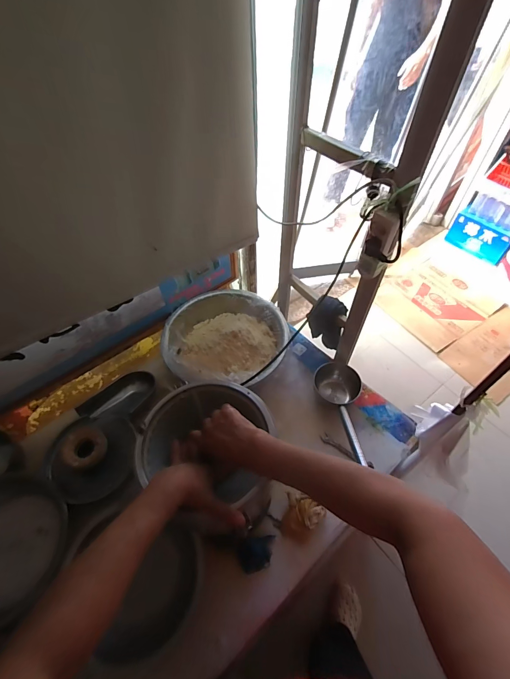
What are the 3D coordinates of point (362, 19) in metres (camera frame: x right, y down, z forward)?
(0.603, -1.802, 1.834)

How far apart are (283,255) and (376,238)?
1.429 feet

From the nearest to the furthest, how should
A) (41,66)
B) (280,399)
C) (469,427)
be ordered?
(41,66) < (469,427) < (280,399)

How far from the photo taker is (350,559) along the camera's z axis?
3.862 ft

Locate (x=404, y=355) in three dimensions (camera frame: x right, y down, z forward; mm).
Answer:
(790, 87, 1726)

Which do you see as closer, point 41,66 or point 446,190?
point 41,66

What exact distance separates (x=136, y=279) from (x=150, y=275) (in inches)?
1.70

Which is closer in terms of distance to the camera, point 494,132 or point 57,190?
point 57,190

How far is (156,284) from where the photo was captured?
102.0cm

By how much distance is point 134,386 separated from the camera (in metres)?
1.072

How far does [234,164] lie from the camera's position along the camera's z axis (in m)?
0.830

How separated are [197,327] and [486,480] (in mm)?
1386

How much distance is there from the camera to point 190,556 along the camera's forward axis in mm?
763

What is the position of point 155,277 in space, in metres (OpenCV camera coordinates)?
(-0.306, -0.189, 1.002)

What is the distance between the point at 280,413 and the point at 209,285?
51.3cm

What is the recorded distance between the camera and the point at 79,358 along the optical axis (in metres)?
1.017

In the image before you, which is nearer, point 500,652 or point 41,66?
point 500,652

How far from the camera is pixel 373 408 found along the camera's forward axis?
1.029 m

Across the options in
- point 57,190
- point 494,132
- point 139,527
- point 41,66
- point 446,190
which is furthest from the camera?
point 446,190

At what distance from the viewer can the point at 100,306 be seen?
0.931 meters

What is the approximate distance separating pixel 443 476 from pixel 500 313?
137.5cm

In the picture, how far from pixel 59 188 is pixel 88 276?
0.707ft

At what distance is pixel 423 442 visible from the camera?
849 mm
